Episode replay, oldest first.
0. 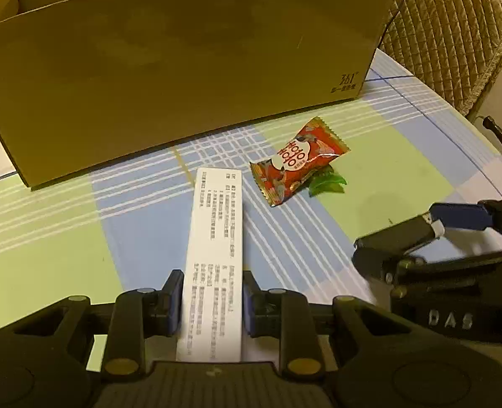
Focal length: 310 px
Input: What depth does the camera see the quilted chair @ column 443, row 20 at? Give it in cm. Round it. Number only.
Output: 61
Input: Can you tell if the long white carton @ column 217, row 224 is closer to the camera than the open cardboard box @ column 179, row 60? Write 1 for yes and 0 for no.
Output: 1
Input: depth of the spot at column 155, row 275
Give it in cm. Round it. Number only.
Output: 17
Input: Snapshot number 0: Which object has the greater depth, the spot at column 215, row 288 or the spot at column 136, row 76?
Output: spot at column 136, row 76
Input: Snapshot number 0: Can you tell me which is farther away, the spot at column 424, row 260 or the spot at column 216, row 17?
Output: spot at column 216, row 17
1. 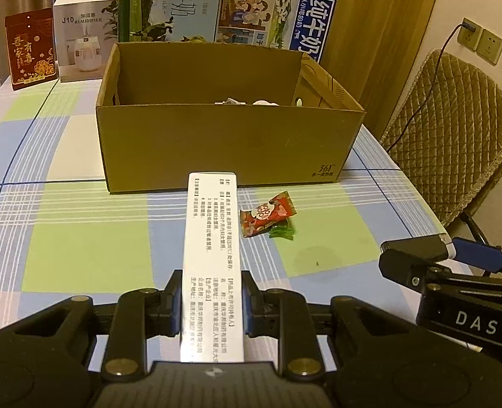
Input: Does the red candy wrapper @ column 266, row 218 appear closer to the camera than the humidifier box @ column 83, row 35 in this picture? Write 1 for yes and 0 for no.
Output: 1
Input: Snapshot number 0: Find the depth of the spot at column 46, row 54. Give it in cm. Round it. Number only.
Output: 13
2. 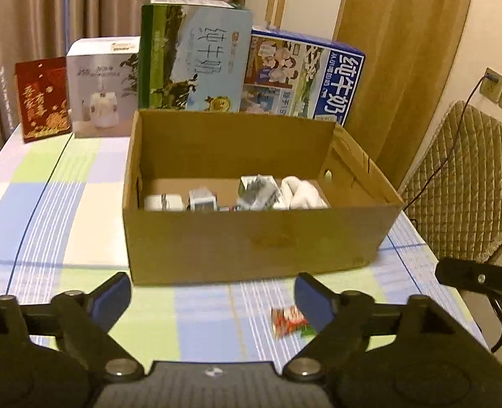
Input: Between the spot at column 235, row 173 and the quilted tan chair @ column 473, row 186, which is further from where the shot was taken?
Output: quilted tan chair @ column 473, row 186
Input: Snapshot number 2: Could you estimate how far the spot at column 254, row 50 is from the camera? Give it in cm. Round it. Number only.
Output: 59
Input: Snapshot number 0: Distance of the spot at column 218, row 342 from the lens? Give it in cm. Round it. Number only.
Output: 12
